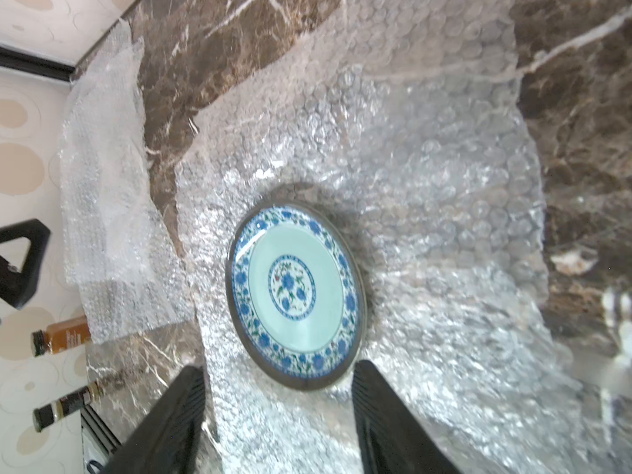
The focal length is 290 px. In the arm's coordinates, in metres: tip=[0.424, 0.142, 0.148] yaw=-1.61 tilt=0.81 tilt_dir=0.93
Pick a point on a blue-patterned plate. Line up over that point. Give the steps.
Blue-patterned plate: pixel (294, 287)
Spot straight below the gripper: (411, 285)
Offset right in the image ≈ -0.099 m
Offset up in the image ≈ -0.021 m
Image right, in the arm's axes = (cos(yaw), sin(yaw)) = (cos(-1.61), sin(-1.61)) = (-0.039, -0.999)
Image up, in the arm's axes = (-sin(yaw), cos(yaw)) = (0.999, -0.039)
Move = offset right · image right + offset up · image up = -0.099 · (-0.039, -0.999) + (-0.021) · (0.999, -0.039) = (-0.017, 0.100) m
Target = tip + move = (0.424, 0.142) + (-0.017, 0.100) = (0.407, 0.242) m
Length of the move = √((-0.017)² + 0.100²) = 0.101 m
Lined up already (within 0.02 m)? 0.101 ≥ 0.02, so no
